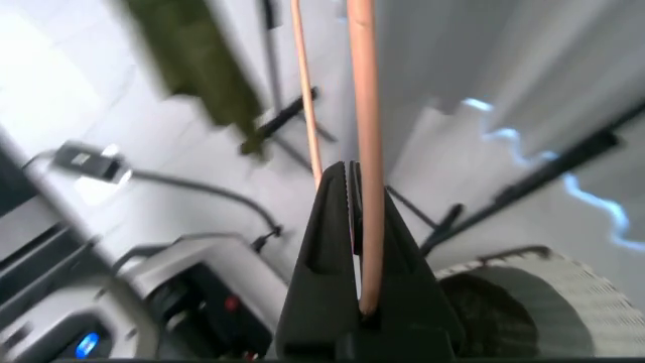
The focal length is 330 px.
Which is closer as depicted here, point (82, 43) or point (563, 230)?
point (563, 230)

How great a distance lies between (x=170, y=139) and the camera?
1.251 metres

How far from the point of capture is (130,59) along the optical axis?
4.589 ft

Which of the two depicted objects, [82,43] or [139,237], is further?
[82,43]

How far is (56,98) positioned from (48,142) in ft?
0.682

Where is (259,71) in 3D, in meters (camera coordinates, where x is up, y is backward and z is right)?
(0.464, -1.392, -0.253)

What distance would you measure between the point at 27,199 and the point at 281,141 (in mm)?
917

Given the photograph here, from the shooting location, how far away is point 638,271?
1.109 m

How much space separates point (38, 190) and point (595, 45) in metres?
1.277

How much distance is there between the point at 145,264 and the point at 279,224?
0.440m

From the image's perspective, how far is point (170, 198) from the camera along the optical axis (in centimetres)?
115.2

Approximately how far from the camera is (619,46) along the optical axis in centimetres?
84.3

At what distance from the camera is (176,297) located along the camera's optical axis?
840 millimetres

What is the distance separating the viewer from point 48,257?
1.260 feet

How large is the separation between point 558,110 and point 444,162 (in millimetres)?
395

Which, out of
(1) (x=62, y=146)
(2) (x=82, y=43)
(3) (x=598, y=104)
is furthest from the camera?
(2) (x=82, y=43)

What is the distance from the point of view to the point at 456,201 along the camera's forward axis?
118.0 centimetres

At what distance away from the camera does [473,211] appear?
116.6 centimetres

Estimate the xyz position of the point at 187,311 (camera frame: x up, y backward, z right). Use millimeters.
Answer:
(-343, -843, -341)

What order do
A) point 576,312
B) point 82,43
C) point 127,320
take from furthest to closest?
point 82,43 → point 576,312 → point 127,320

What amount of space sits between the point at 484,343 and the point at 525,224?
453mm

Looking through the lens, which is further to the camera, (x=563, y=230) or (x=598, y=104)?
(x=563, y=230)

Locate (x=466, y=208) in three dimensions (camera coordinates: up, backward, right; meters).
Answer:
(-0.103, -1.170, 0.532)
